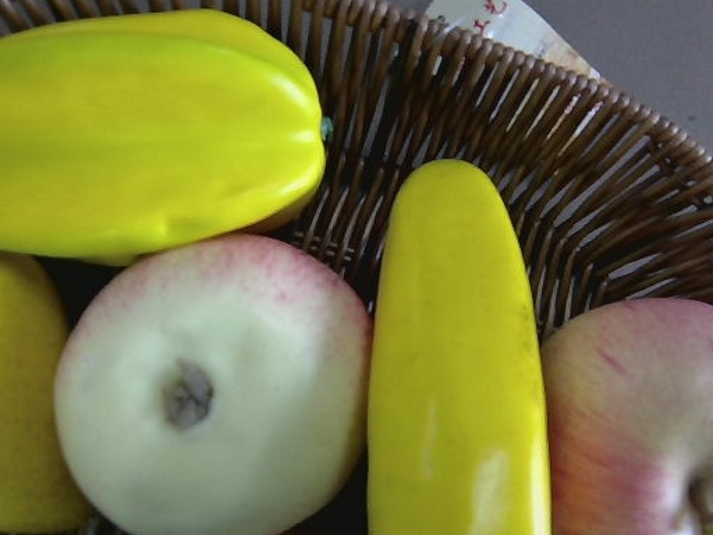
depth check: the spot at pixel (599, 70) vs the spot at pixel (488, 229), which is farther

the spot at pixel (599, 70)

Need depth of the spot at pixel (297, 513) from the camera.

5.8 inches

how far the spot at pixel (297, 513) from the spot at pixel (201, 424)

1.2 inches

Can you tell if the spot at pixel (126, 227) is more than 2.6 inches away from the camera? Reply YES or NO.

YES

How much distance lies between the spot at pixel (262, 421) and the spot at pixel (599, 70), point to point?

6.8 inches

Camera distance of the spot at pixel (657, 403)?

5.6 inches

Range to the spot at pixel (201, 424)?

5.4 inches

